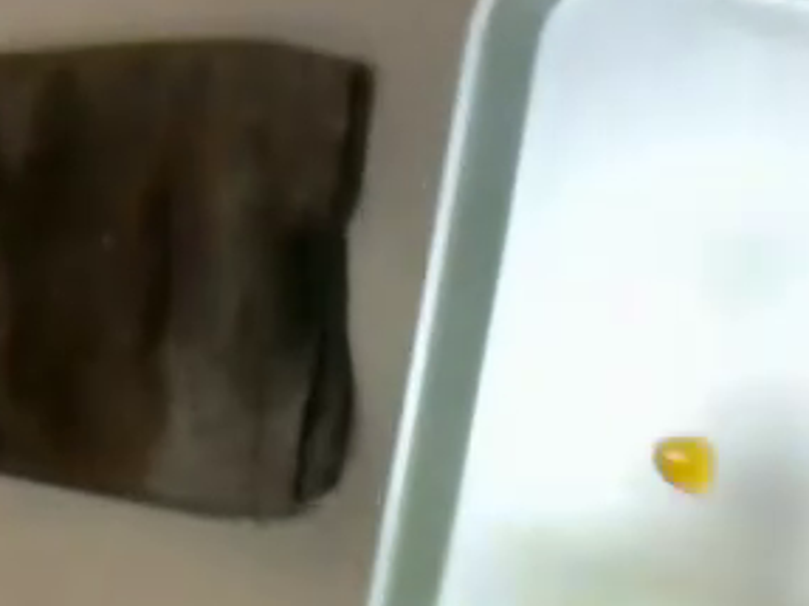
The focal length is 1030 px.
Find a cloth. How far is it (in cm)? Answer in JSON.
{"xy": [150, 342], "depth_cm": 35.3}
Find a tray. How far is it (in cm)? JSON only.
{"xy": [770, 159], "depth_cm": 29.4}
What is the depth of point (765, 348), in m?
0.30
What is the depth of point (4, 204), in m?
0.37
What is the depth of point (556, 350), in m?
0.32
